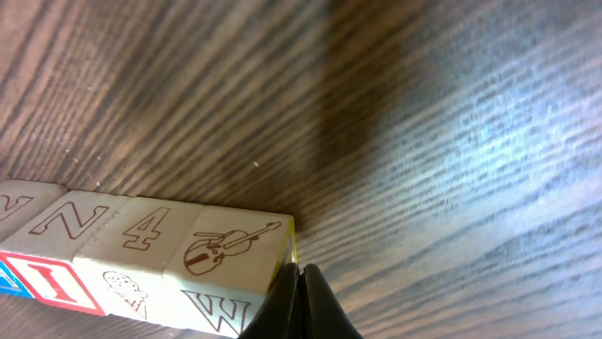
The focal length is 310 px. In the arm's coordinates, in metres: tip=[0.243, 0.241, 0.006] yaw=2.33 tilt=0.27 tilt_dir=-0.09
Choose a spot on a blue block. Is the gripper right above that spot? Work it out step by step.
Blue block: at (22, 292)
Spot straight below the gripper: (306, 244)
Offset right in the picture ≈ -0.100 m
Offset up in the picture ≈ -0.018 m
Picture right, in the arm's axes = (cos(yaw), sin(yaw)) = (cos(2.33), sin(2.33)) = (-0.688, 0.725)
Picture up, in the arm's axes = (-sin(yaw), cos(yaw)) = (-0.725, -0.688)
Move = offset right × picture right + offset up × picture up = -0.100 × (-0.688, 0.725) + (-0.018) × (-0.725, -0.688) = (0.082, -0.060) m
Goal = tip + move = (0.243, 0.241) + (0.082, -0.060) = (0.325, 0.181) m
Distance to move = √(0.082² + (-0.060)²) = 0.102 m
Lined up (within 0.02 m)? 0.102 ≥ 0.02, so no
